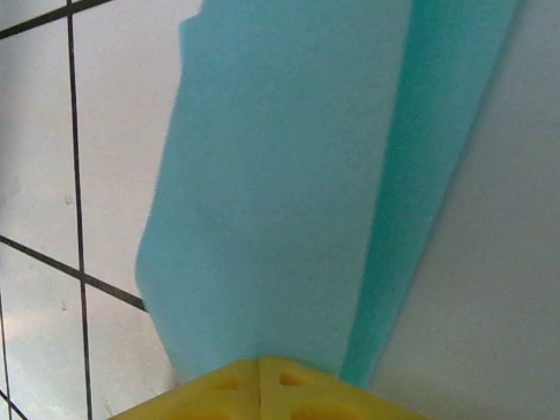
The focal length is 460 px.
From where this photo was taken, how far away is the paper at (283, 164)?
Its depth is about 10.1 centimetres.
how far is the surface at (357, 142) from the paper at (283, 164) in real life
The distance is about 1.8 centimetres.
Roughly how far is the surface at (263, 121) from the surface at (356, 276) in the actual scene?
Just about 4.0 centimetres.
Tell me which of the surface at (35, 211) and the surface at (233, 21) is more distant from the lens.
My answer is the surface at (35, 211).
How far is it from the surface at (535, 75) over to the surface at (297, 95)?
It comes to 4.3 centimetres.
